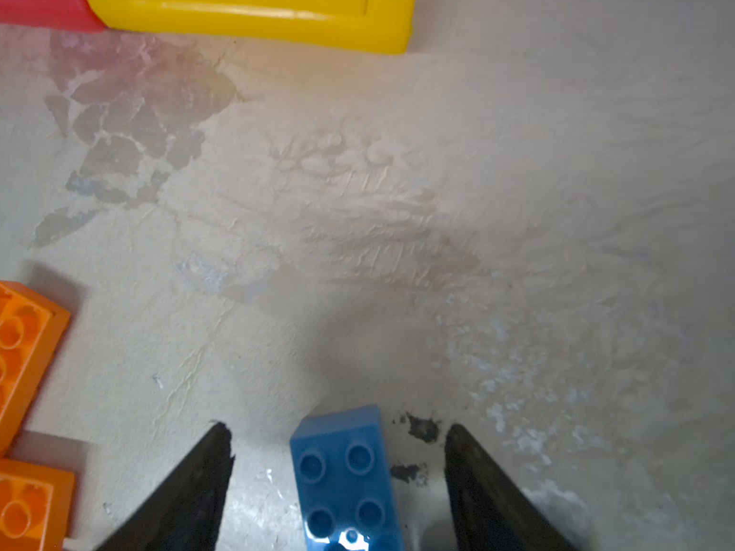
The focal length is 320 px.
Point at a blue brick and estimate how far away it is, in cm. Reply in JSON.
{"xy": [346, 485], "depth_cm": 10.7}
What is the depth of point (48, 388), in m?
0.144
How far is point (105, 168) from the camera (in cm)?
15.1
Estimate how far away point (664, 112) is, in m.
0.127
